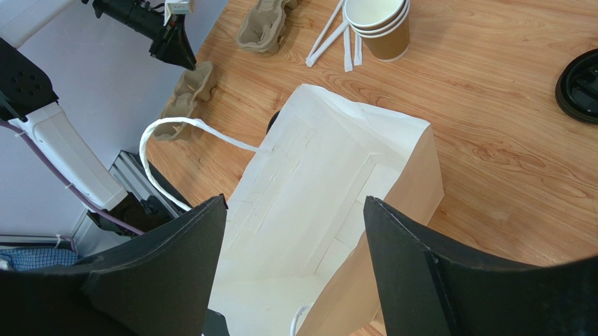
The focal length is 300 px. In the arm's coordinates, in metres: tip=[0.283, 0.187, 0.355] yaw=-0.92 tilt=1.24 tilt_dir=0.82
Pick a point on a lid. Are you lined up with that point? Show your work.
Lid: at (578, 80)
Going straight down, the gripper lands at: (400, 244)
Offset right in the picture ≈ 0.231 m
Offset up in the picture ≈ 0.180 m
Picture right, in the arm's axes = (cos(yaw), sin(yaw)) = (cos(-0.92), sin(-0.92)) = (0.606, -0.796)
Picture up, in the arm's axes = (-sin(yaw), cos(yaw)) = (0.796, 0.606)
Move = offset right × picture right + offset up × picture up = 0.231 × (0.606, -0.796) + 0.180 × (0.796, 0.606) = (0.283, -0.075) m
New position = tip + move = (0.283, 0.187) + (0.283, -0.075) = (0.566, 0.112) m
Length of the move = √(0.283² + (-0.075)²) = 0.293 m
Lined up (within 0.02 m)? 0.293 ≥ 0.02, so no
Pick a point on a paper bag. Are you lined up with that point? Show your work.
Paper bag: at (345, 150)
Going straight down, the gripper lands at: (400, 244)
Offset right in the picture ≈ -0.035 m
Offset up in the picture ≈ 0.106 m
Picture right, in the arm's axes = (cos(yaw), sin(yaw)) = (cos(-0.92), sin(-0.92)) = (0.606, -0.796)
Picture up, in the arm's axes = (-sin(yaw), cos(yaw)) = (0.796, 0.606)
Move = offset right × picture right + offset up × picture up = -0.035 × (0.606, -0.796) + 0.106 × (0.796, 0.606) = (0.063, 0.092) m
New position = tip + move = (0.283, 0.187) + (0.063, 0.092) = (0.346, 0.279) m
Length of the move = √(0.063² + 0.092²) = 0.112 m
Lined up (within 0.02 m)? 0.112 ≥ 0.02, so no
